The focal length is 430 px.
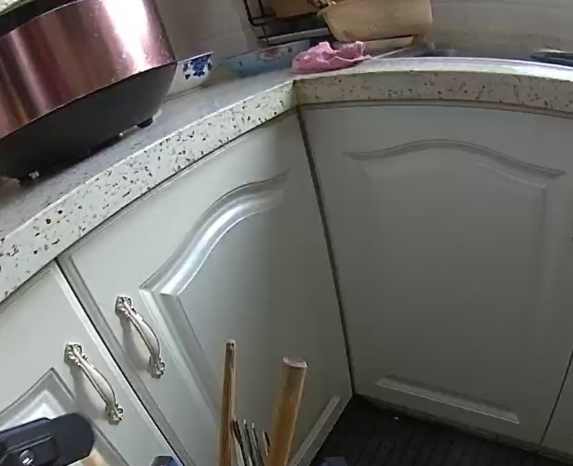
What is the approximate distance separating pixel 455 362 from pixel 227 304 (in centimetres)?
47.4

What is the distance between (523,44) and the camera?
863 mm

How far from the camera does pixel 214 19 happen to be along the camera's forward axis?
996 mm

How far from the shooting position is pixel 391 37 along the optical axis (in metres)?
0.81

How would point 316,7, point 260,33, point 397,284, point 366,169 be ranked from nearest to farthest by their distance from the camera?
point 366,169
point 397,284
point 316,7
point 260,33

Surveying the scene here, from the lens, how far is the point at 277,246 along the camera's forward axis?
2.117 ft

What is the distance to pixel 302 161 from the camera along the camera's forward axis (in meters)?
0.69

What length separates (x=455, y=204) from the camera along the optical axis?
0.61 m

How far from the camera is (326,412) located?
2.773ft

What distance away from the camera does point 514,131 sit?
0.51m

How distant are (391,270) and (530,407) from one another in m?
0.39

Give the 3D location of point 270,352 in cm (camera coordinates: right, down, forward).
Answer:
(-2.4, 18.5, 64.5)

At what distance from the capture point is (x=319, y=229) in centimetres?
74.8

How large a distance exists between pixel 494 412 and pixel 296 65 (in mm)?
754

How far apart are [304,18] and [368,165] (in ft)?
1.77

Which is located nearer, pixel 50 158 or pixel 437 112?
pixel 50 158

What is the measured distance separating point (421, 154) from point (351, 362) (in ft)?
1.68

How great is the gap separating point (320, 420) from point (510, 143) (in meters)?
0.65

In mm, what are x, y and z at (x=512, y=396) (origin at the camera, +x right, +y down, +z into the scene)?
(447, 282, 708)

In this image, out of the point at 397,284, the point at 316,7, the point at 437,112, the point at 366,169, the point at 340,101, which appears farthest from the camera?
the point at 316,7

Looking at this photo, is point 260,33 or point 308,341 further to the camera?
point 260,33

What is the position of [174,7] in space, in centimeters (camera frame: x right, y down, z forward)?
(-26.0, -60.7, 98.6)

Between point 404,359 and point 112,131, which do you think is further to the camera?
point 404,359
